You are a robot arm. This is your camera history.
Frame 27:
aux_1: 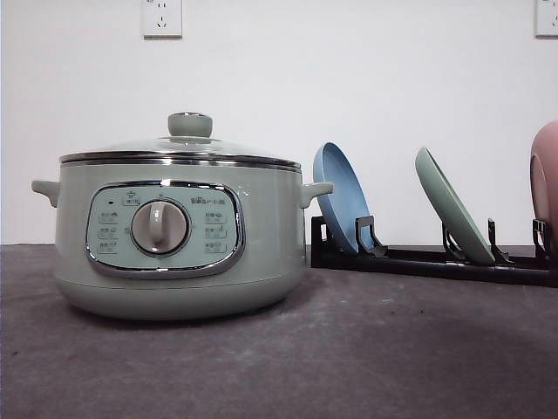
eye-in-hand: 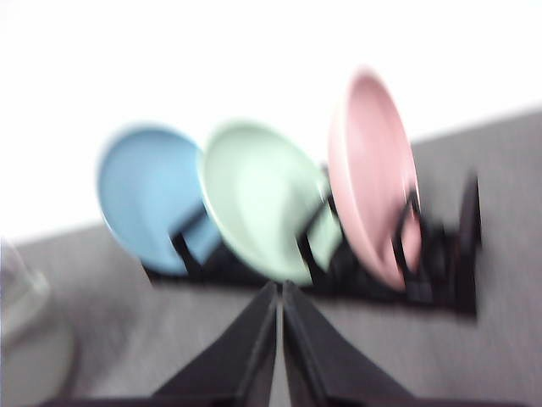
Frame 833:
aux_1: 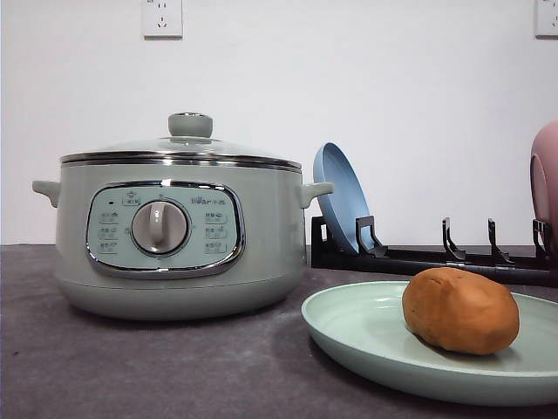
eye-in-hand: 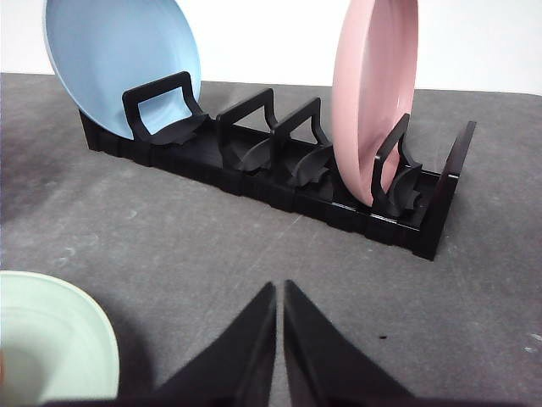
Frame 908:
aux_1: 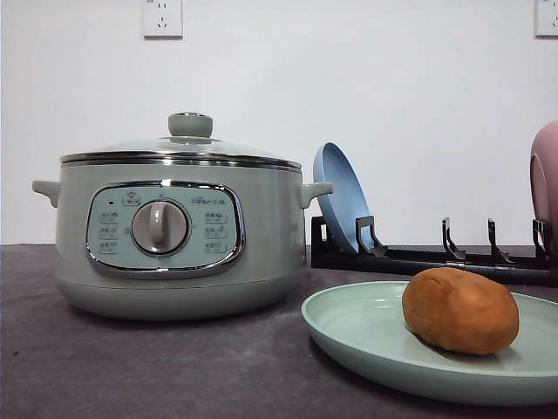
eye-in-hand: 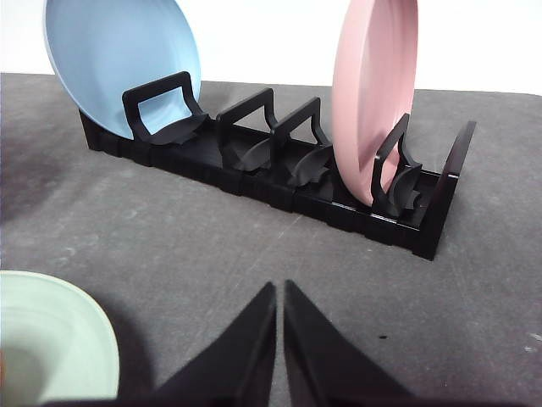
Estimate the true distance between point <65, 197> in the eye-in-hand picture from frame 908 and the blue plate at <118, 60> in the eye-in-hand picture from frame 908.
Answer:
~6.8 inches
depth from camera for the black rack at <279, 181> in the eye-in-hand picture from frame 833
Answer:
~14.3 inches
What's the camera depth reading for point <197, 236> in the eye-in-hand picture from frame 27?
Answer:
~21.2 inches
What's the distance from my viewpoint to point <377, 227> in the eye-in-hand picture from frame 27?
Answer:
~14.9 inches
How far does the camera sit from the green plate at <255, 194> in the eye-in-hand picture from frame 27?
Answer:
~17.6 inches
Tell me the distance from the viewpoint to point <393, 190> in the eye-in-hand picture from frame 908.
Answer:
~14.1 inches
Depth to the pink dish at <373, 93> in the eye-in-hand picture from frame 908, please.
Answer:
~14.2 inches
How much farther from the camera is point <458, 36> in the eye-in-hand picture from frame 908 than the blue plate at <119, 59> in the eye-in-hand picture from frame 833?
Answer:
7.3 inches
